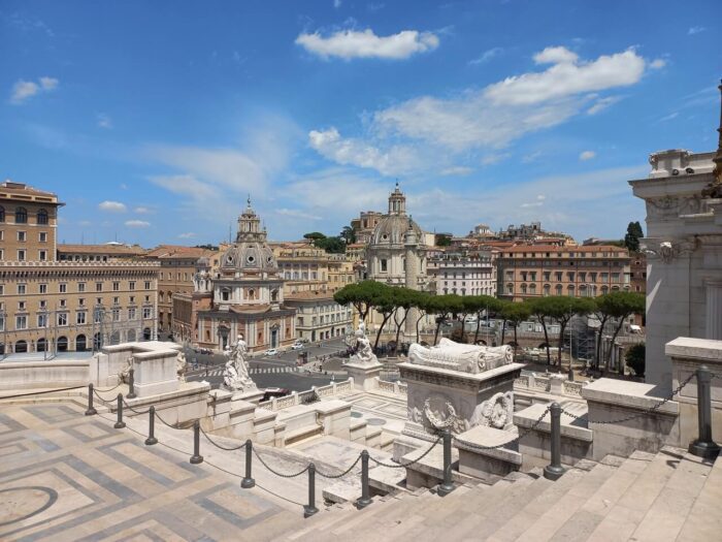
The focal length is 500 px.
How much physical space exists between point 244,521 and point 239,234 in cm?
6289

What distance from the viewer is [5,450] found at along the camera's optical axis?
8625 millimetres

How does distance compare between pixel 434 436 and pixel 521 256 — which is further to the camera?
pixel 521 256

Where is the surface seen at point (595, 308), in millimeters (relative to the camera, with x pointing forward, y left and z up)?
(40625, -19196, -3038)

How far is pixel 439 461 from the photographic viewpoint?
25.8 ft

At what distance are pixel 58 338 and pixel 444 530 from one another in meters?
63.1

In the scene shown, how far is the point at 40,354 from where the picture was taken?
15391mm

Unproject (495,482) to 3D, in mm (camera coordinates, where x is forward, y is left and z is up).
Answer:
(6887, -1867, -2932)

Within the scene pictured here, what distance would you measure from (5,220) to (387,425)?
198 ft

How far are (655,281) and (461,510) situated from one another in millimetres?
12252

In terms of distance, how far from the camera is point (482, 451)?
23.7ft

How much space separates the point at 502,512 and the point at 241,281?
59.3 metres

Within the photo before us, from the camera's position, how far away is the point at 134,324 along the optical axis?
64.4m

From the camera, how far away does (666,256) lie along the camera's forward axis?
14781mm

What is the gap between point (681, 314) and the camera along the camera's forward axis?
47.9 feet

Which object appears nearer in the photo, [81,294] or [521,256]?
[81,294]

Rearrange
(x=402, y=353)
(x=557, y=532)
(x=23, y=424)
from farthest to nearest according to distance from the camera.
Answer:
1. (x=402, y=353)
2. (x=23, y=424)
3. (x=557, y=532)

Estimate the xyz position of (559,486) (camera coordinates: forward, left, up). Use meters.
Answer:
(6.07, -2.43, -2.64)

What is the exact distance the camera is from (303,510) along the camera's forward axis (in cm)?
692

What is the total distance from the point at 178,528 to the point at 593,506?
4.94 metres

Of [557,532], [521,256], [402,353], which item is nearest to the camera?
[557,532]

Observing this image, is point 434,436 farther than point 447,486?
Yes

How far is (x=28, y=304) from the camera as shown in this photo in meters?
54.7
